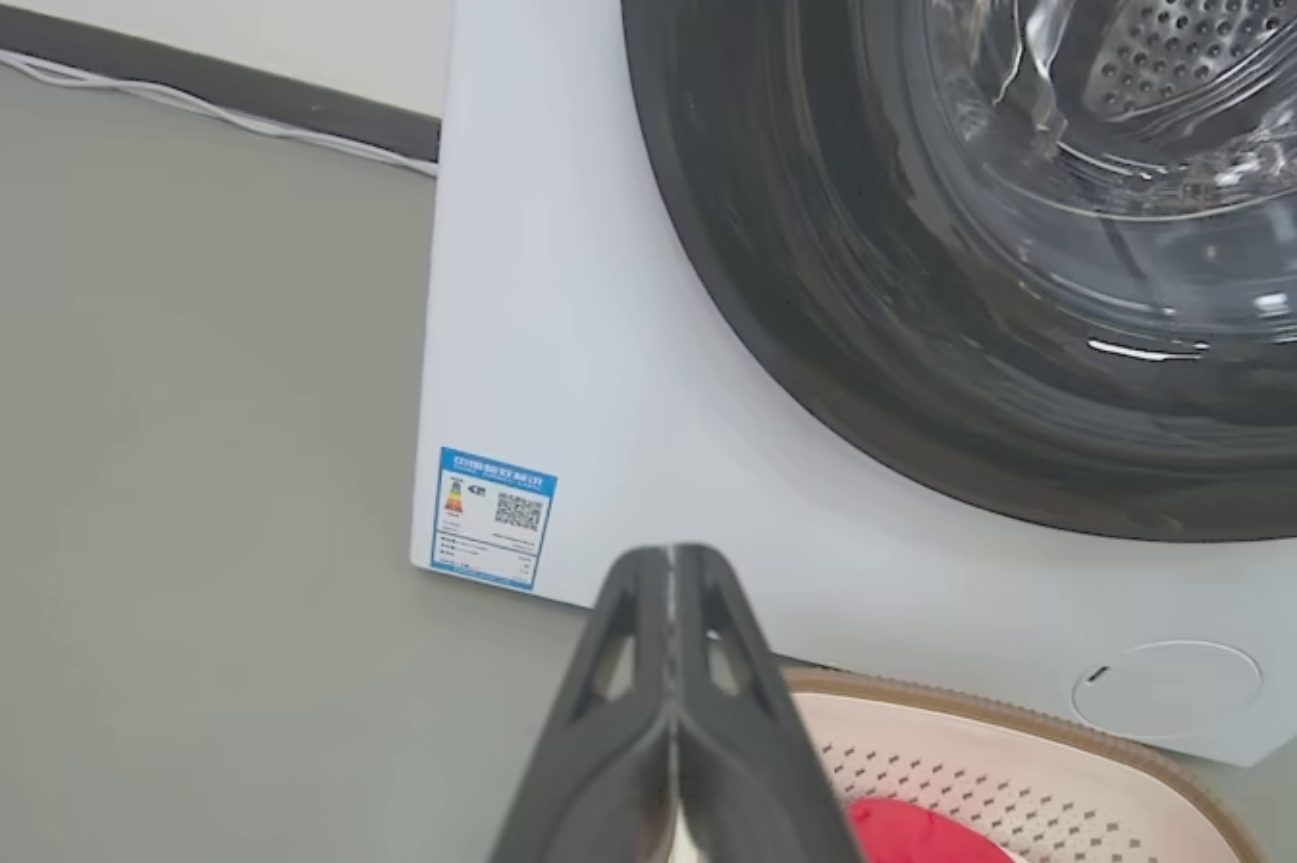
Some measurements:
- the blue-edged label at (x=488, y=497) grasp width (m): 0.073
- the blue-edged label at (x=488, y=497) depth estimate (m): 0.600
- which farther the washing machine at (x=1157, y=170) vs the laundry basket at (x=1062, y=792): laundry basket
